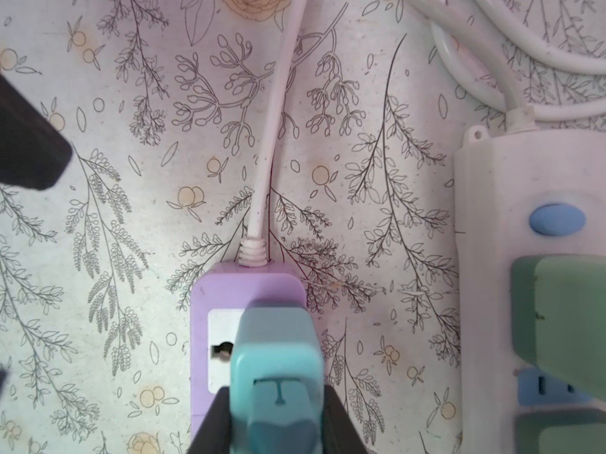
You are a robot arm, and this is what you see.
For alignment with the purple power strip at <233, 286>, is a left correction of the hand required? Yes
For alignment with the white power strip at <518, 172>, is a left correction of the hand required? No
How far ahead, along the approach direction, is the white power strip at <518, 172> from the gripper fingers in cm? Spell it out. Six centimetres
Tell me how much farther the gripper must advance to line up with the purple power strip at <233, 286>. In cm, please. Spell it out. Four centimetres
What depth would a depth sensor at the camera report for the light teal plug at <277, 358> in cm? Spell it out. Eight centimetres
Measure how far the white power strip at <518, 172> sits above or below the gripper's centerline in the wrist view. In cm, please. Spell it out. Up by six centimetres
